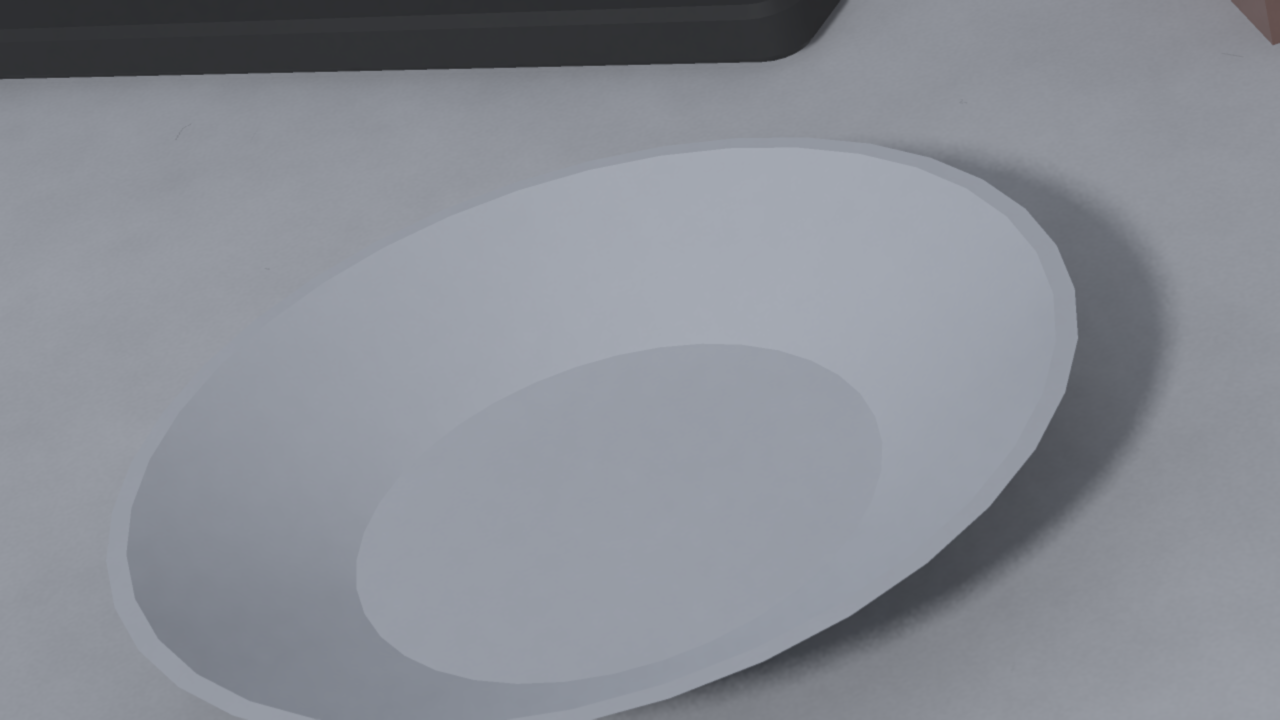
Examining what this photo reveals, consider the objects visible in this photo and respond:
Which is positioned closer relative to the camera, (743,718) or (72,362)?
(743,718)

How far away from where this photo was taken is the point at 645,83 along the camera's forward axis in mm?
547

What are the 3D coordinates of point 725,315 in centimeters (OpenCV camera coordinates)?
(1.3, -0.7, 46.0)

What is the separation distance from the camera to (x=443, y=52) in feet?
1.870

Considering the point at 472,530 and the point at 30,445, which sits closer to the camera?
the point at 472,530

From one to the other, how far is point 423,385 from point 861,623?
0.315ft

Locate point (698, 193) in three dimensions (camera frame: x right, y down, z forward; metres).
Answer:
(0.009, -0.026, 0.470)

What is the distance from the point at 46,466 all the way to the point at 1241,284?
0.196 metres

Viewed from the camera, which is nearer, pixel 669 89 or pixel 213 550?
pixel 213 550

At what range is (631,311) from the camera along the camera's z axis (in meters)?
0.466

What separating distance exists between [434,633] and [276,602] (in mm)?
24

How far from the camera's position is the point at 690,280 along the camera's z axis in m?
0.465

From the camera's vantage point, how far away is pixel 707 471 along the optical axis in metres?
0.430

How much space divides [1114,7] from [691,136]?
0.254 ft

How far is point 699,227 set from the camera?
468 millimetres

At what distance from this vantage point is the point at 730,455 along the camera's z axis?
0.432m

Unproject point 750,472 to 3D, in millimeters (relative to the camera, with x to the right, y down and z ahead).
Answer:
(16, 16, 427)

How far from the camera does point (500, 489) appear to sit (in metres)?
0.441

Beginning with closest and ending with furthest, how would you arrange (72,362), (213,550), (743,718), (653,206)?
(743,718) < (213,550) < (653,206) < (72,362)

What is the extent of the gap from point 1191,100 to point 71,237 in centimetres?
21.0

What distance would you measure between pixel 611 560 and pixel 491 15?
0.172 meters

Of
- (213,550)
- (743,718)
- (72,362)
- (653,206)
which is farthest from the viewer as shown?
(72,362)

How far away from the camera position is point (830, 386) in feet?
1.443
